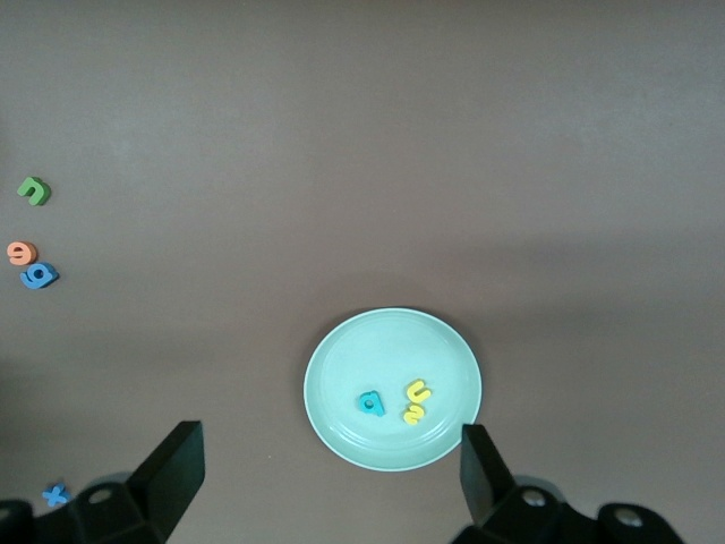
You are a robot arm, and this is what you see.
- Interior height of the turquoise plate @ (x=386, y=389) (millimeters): 21
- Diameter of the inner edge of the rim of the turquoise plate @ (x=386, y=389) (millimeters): 188
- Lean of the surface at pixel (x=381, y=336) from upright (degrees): 86
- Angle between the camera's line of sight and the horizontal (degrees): 78
